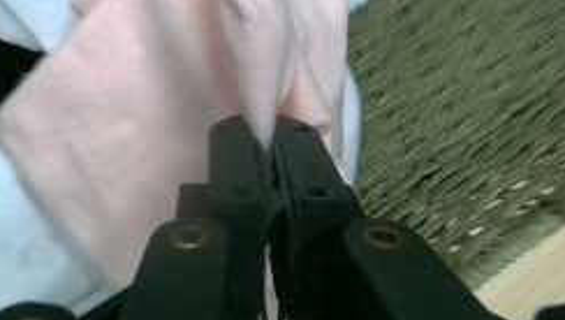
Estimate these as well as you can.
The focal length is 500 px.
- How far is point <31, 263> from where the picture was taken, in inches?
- 5.3 in, roughly.
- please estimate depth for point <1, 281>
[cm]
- 12.9 cm or so.
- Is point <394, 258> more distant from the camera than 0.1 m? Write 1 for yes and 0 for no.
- 0
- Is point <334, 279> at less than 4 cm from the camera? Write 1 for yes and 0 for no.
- 0
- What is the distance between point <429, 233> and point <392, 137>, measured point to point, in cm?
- Straight line: 4.9 cm.
